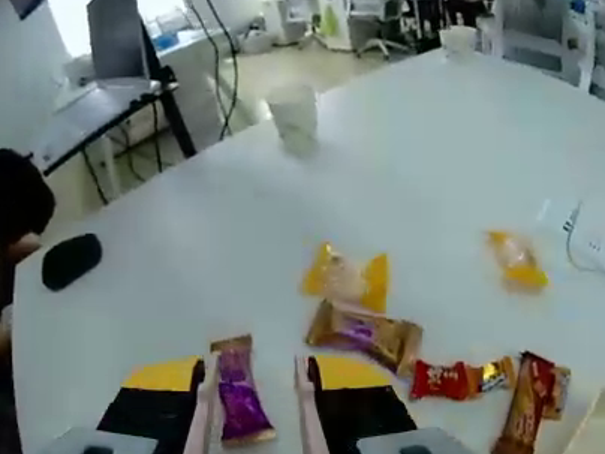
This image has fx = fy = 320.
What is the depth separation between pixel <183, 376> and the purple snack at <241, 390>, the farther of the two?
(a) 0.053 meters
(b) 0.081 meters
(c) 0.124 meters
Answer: (c)
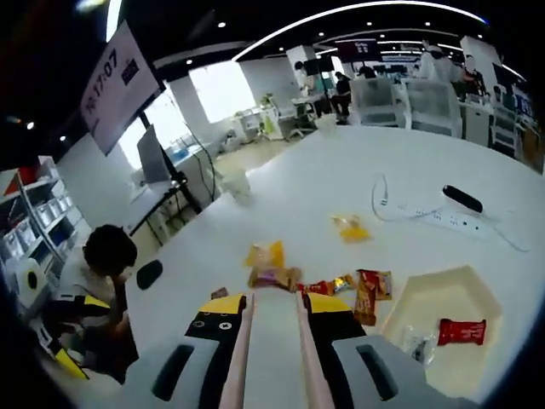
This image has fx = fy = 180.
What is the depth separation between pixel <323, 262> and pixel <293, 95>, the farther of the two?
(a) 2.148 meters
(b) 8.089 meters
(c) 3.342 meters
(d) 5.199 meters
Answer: (d)
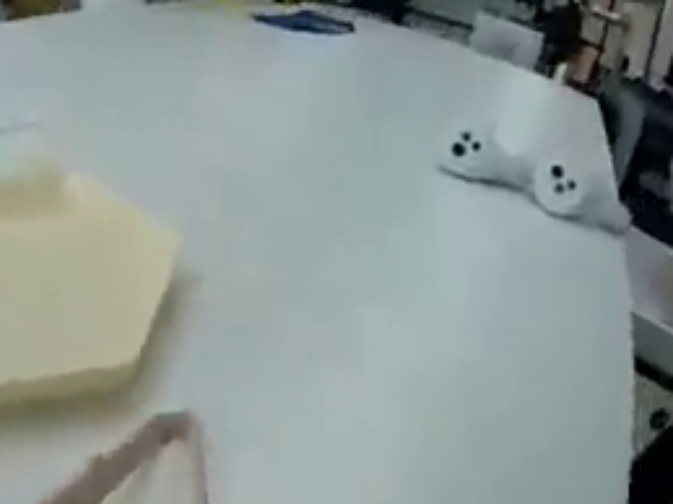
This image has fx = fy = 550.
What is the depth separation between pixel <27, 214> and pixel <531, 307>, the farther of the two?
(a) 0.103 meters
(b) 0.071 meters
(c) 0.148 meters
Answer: (b)
